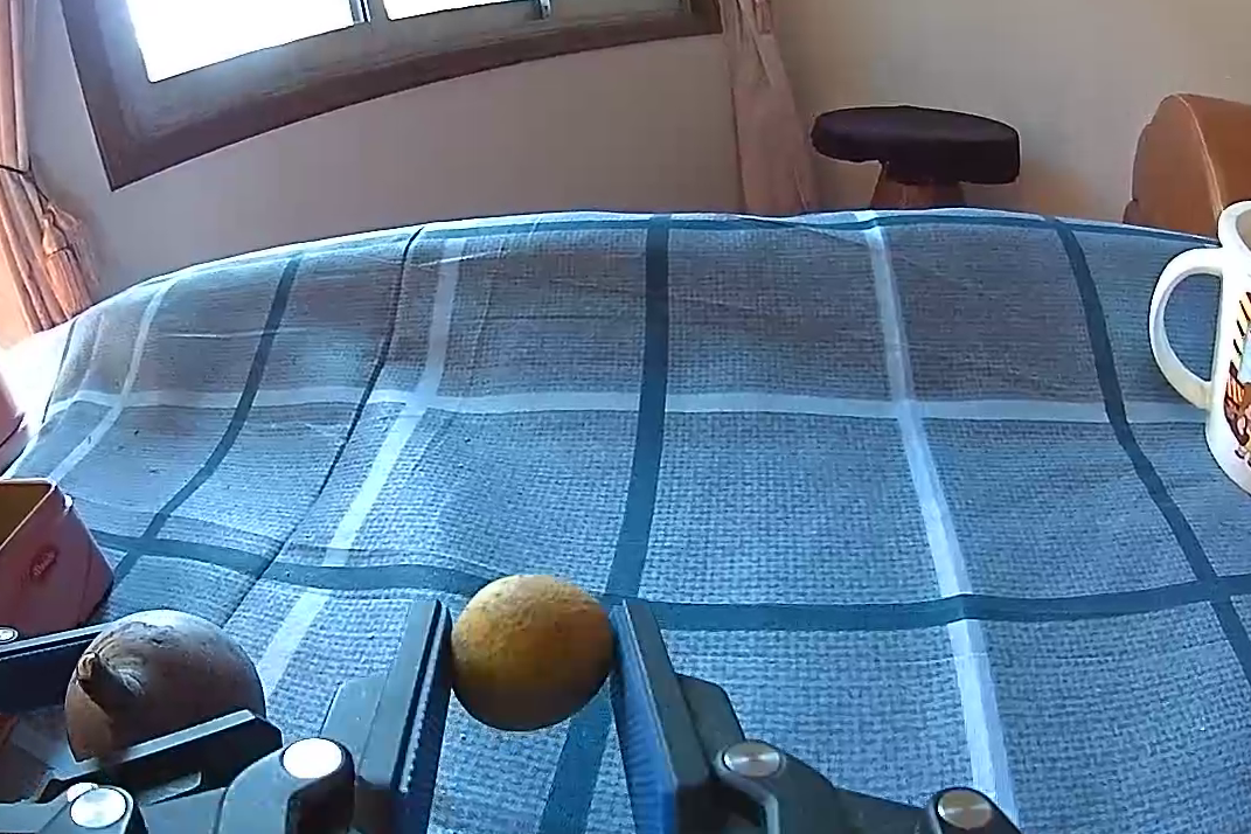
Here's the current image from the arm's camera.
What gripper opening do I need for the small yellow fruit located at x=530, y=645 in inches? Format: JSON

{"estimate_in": 1.0}

